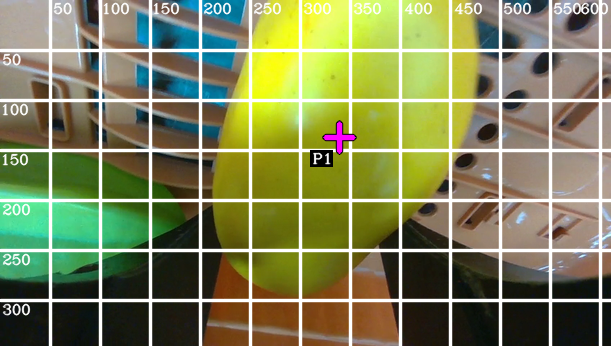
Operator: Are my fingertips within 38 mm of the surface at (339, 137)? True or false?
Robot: false
